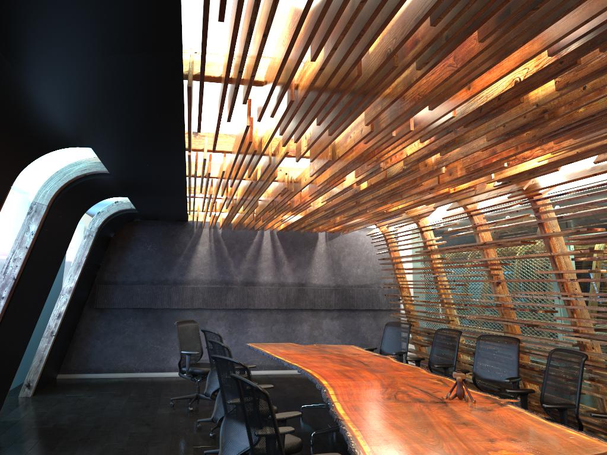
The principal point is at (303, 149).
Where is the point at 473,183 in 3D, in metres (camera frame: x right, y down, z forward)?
(1.90, 0.38, 5.79)

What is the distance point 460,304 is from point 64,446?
533cm

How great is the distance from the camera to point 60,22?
2568 millimetres

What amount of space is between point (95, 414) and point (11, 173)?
4.43 m

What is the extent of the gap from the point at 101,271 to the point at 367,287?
563 cm

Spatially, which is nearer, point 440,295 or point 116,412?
point 116,412

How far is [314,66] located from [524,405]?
4.37 metres

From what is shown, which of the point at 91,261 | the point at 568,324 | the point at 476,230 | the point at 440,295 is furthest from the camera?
the point at 91,261

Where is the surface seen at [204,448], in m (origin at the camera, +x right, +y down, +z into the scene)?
(-1.11, 3.36, 5.84)

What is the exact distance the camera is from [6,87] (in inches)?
133

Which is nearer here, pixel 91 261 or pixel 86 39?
pixel 86 39

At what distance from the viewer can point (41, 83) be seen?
335cm

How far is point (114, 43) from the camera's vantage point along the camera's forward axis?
9.15 ft

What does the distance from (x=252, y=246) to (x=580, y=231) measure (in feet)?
24.4

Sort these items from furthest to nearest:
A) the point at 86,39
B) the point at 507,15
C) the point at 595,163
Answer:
the point at 595,163, the point at 86,39, the point at 507,15

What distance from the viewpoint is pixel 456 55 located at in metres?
2.74

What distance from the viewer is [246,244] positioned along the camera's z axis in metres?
11.2

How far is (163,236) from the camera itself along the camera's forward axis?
10.9m

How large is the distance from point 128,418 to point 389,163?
17.2 ft

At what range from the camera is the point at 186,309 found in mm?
10672

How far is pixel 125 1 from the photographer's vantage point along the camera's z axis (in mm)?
2372

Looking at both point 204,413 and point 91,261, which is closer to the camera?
point 204,413

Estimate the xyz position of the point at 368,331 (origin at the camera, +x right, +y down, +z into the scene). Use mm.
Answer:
(1414, 3966, 11329)
